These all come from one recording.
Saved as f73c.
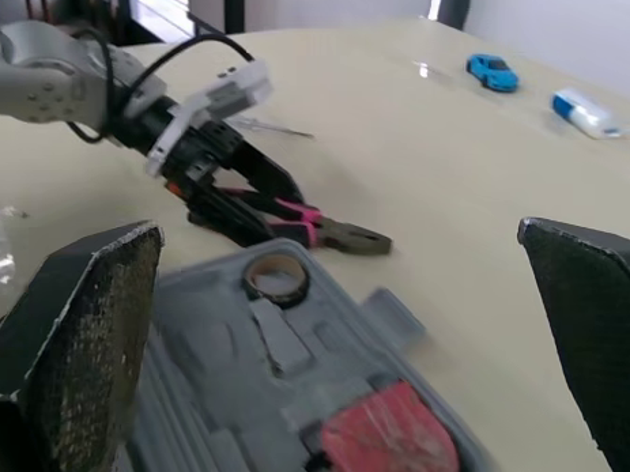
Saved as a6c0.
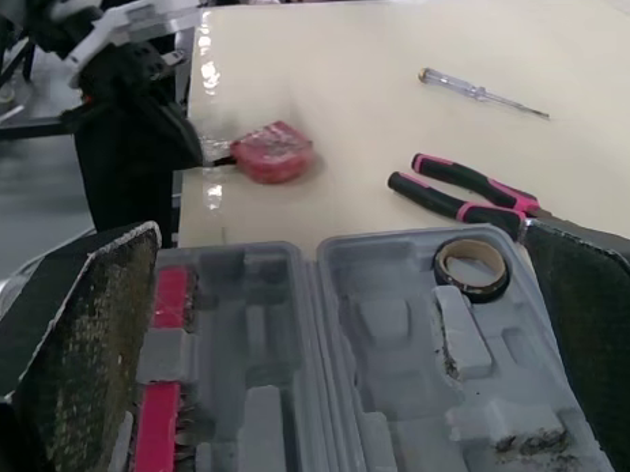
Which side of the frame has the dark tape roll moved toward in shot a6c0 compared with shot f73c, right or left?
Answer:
right
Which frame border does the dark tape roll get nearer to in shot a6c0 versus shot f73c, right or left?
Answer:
right
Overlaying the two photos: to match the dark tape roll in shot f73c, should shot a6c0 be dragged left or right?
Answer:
left
